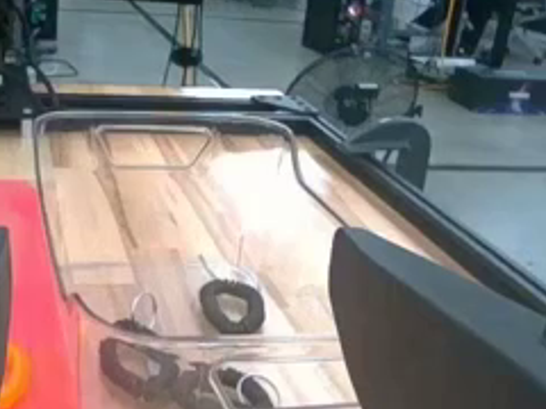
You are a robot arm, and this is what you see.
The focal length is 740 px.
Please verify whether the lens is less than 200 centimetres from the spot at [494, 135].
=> no
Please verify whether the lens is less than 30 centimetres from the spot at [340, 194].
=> no
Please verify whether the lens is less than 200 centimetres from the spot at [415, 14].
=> no
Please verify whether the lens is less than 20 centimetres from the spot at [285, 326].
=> no
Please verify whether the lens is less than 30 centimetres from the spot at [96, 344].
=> no
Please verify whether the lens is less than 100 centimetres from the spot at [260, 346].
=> yes
